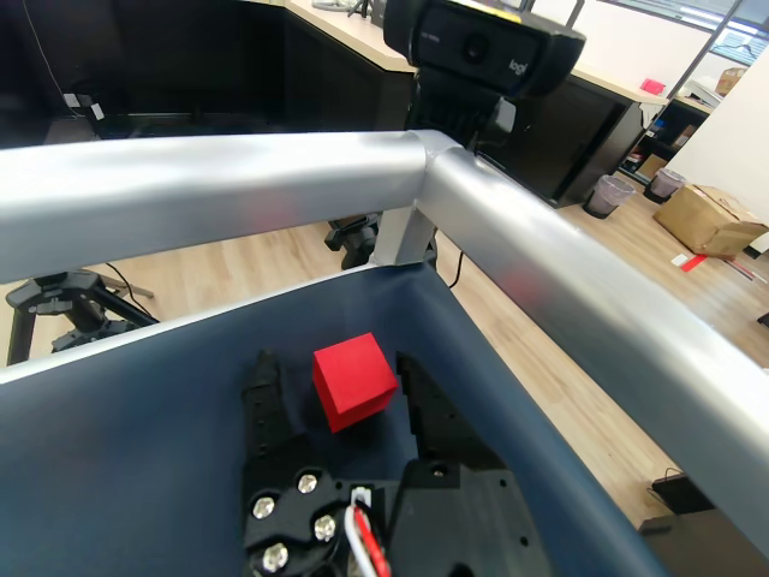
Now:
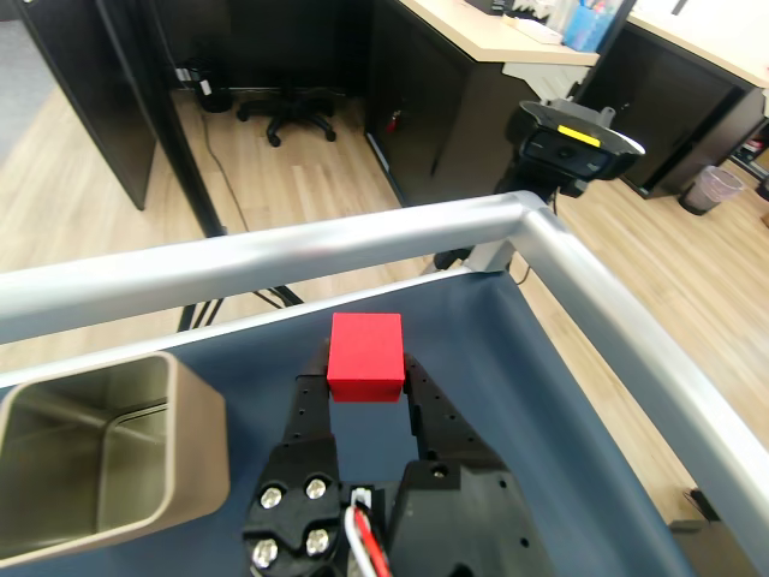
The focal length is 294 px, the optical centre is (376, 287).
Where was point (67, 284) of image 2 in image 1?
out of view
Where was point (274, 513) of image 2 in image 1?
on the gripper
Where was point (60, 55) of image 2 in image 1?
out of view
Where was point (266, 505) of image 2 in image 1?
on the gripper
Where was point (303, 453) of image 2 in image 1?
on the gripper
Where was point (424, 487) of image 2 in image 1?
on the gripper
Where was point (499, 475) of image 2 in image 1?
on the gripper
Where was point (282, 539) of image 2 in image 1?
on the gripper
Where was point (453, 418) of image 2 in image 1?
on the gripper
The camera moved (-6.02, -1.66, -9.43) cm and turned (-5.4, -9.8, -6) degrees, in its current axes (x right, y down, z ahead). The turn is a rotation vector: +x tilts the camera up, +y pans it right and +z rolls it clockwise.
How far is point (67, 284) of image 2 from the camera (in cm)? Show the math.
Same point in image 1: out of view, so can't triangulate
Estimated depth ≈ 14.5 cm
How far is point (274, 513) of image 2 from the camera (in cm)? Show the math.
Same point in image 1: it moves with the camera, so can't triangulate
Estimated depth ≈ 7.2 cm
